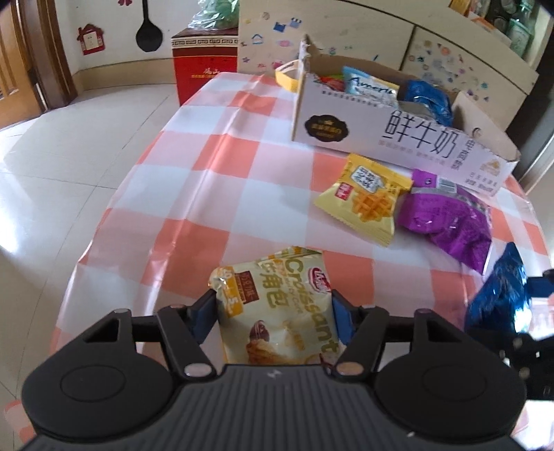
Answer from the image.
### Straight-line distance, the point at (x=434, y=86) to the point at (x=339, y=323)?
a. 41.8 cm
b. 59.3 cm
a.

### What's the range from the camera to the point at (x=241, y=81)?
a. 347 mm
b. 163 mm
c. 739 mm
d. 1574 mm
a.

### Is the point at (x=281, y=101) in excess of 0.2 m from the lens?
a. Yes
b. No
a.

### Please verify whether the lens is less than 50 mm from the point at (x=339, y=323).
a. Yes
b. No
b.

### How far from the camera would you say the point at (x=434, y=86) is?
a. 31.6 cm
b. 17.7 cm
a.

